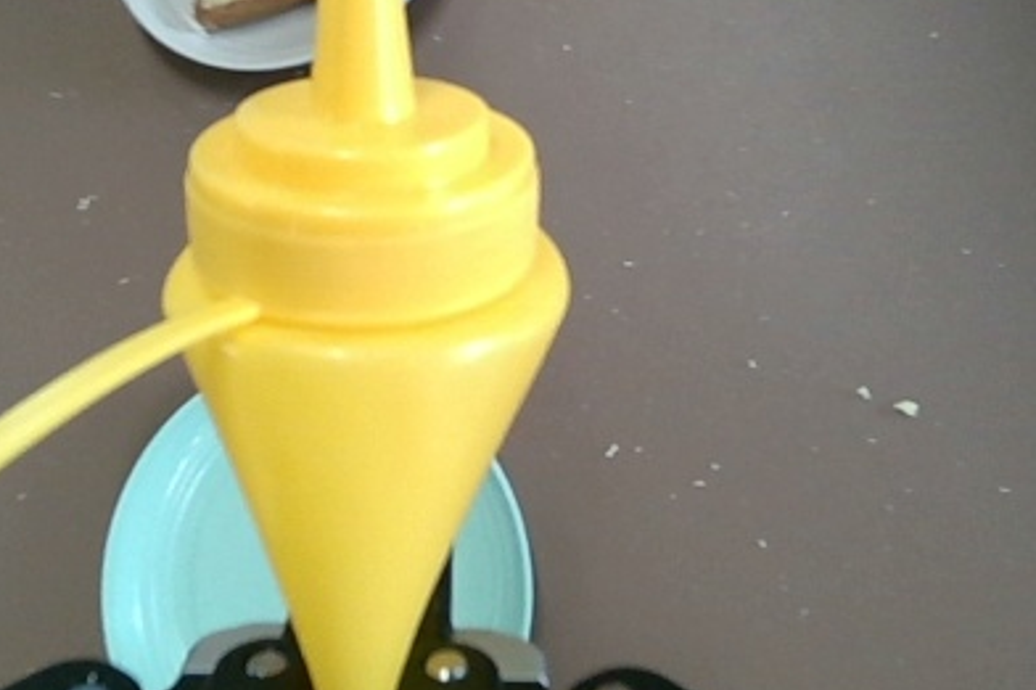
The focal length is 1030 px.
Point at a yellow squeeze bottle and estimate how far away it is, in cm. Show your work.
Position in the image: (363, 199)
Edges: (202, 391), (566, 279)
Size in the image = sqrt((566 - 202)^2 + (391 - 279)^2) = 381 px
Physical size: about 4.1 cm
Distance = focal length * physical size / size in the image = 1030 * 4.1 / 381 = 11.1 cm
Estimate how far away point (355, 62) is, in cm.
10.5
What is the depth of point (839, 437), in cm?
42.3
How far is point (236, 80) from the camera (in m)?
0.53
